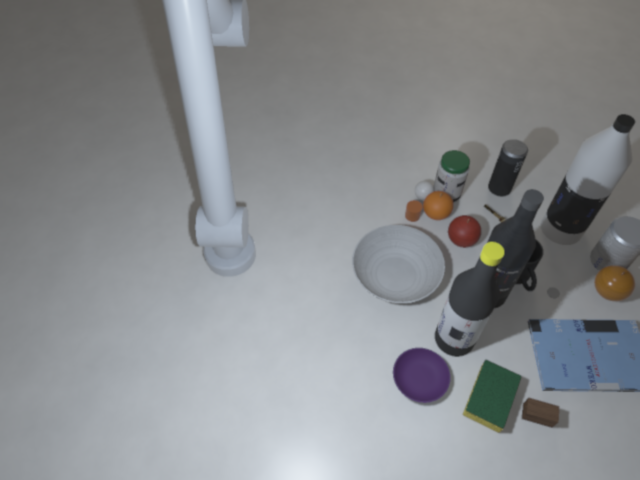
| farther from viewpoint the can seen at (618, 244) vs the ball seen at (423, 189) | the ball |
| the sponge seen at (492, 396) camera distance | 93.6 cm |
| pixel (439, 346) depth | 101.7 cm |
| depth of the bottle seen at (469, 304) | 85.7 cm |
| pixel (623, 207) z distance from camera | 120.1 cm |
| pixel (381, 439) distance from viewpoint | 93.0 cm |
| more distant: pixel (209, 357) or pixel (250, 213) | pixel (250, 213) |
